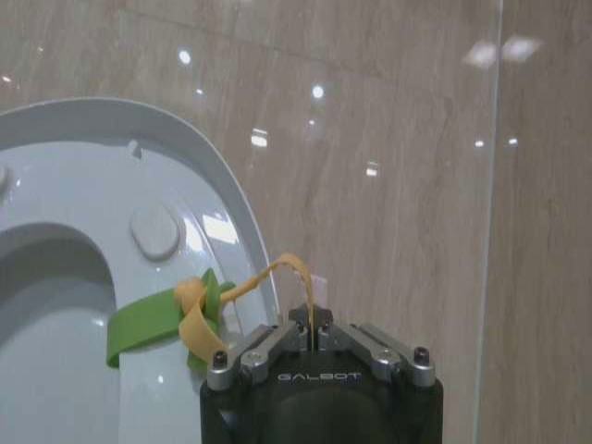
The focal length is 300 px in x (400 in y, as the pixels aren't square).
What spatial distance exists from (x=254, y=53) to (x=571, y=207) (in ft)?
1.647

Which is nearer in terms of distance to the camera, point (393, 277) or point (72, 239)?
point (72, 239)

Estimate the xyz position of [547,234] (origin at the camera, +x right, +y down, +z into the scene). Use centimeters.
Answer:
(34.7, 0.5, 41.2)

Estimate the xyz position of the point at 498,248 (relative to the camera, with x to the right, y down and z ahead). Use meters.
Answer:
(0.322, 0.022, 0.479)

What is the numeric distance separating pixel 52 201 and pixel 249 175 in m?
0.305

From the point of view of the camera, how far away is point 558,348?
370 mm

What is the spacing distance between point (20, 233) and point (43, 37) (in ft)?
1.568

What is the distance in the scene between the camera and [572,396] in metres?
0.345

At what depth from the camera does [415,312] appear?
459mm

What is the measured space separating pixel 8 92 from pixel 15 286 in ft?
1.476

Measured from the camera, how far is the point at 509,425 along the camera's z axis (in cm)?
42.0

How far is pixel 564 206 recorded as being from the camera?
393 millimetres

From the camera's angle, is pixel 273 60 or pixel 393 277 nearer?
pixel 393 277

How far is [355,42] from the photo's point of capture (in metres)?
0.539

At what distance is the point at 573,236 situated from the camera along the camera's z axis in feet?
1.224

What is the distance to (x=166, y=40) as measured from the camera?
52.7 centimetres

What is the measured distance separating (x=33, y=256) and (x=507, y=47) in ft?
2.408

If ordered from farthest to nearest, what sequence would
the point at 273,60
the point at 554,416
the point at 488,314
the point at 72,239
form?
the point at 273,60 → the point at 488,314 → the point at 554,416 → the point at 72,239

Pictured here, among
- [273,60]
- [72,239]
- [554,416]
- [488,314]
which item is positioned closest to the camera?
[72,239]

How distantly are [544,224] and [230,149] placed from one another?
47.8cm

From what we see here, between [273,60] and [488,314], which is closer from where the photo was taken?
[488,314]

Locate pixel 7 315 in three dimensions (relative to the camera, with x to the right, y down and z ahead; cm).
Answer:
(-20.3, 4.5, 20.8)

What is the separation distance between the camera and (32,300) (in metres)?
0.212
